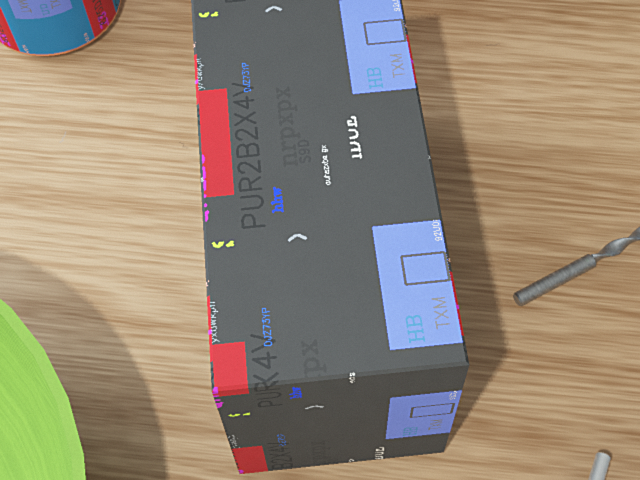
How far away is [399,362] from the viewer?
0.793 feet

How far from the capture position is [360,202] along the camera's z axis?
10.37 inches

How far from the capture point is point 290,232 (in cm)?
25.9

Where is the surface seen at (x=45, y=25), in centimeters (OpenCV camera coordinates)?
(-9.9, -7.7, 36.3)

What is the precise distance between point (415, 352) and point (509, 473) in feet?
0.264

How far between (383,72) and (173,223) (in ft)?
0.333

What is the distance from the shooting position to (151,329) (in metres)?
0.327

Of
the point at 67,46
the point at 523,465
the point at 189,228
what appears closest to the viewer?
the point at 523,465

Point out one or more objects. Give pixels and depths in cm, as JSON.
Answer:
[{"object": "box", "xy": [322, 236], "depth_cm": 25.9}]

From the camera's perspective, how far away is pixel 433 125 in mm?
363

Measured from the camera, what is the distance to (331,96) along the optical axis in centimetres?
28.0

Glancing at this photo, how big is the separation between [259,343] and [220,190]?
0.045 m

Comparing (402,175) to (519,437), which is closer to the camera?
(402,175)

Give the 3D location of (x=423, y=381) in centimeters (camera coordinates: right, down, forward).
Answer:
(2.6, 3.5, 24.8)

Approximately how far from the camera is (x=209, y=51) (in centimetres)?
28.9

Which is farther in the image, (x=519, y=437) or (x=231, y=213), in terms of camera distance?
(x=519, y=437)

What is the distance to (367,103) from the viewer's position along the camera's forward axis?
0.279 meters

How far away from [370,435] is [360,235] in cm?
6.1
